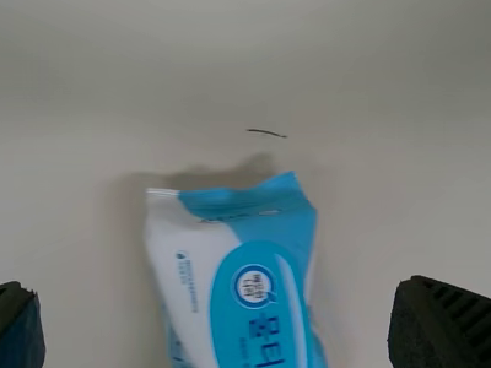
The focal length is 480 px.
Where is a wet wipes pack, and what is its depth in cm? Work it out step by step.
Position in the image: (228, 249)
Edge pixels: (168, 338), (310, 319)
Size in the image = √((310 - 168)² + (338 - 319)²) = 143 px
True size ≈ 6.6 cm
Depth = focal length × true size / size in the image = 480 × 6.6 / 143 = 22.2 cm
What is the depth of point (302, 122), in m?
0.271
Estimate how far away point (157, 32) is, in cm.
25.0
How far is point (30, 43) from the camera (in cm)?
23.5
